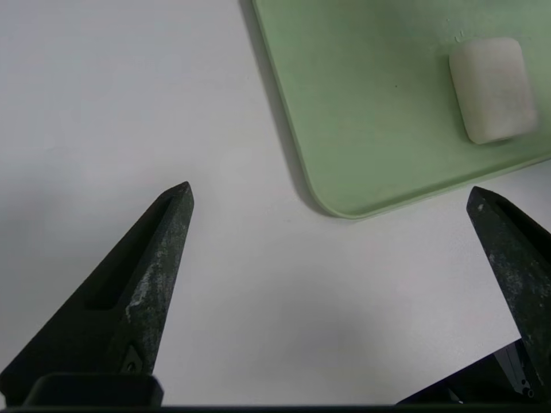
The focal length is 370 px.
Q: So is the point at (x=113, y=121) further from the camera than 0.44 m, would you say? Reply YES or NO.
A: NO
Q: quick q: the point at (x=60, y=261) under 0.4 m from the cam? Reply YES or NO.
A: YES
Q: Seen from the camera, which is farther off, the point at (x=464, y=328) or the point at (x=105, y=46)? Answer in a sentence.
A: The point at (x=464, y=328) is farther.
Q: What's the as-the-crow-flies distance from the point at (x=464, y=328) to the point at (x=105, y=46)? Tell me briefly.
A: Somewhere around 0.337 m.
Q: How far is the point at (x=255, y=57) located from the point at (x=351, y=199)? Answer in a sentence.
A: It's about 0.127 m.
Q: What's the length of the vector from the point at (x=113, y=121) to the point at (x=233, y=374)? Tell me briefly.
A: Around 0.182 m, point to point.
